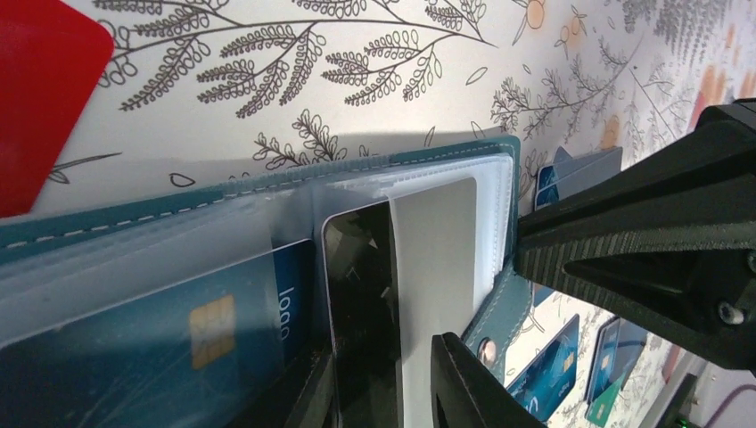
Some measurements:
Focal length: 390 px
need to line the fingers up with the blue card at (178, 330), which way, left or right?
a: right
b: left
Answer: b
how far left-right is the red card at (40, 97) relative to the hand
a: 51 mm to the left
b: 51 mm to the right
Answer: a
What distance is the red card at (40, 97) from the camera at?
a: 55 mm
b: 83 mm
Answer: a
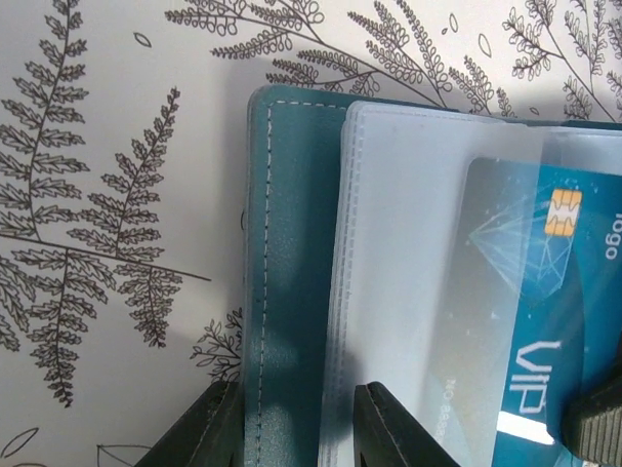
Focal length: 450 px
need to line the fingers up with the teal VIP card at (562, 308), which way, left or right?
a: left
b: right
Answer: b
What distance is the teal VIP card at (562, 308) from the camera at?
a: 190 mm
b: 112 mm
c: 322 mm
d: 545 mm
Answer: b
